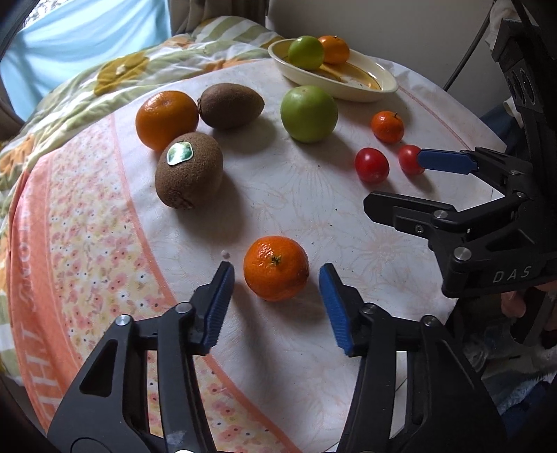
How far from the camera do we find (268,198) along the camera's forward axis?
0.155 metres

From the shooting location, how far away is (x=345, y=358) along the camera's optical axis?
106 millimetres

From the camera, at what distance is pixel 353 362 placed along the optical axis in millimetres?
104

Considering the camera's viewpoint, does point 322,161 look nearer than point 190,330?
No

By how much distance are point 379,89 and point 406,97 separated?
0.079m

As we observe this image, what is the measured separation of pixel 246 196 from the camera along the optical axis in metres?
0.154

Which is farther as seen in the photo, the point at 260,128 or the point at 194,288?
the point at 260,128

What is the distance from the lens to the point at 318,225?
14.9cm

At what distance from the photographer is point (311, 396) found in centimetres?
9.2

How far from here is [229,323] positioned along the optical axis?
0.112 meters

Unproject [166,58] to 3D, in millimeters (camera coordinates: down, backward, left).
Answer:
(-538, -525, 386)

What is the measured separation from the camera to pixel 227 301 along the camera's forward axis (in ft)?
0.318

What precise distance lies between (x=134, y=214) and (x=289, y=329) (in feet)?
0.444

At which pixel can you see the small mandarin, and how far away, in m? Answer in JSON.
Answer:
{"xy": [276, 267], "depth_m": 0.102}

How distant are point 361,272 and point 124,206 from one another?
0.604 ft

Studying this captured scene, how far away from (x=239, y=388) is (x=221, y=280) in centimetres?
7.0

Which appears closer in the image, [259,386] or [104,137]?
[259,386]

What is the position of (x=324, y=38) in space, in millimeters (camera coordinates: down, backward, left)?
(-280, -253, -76)
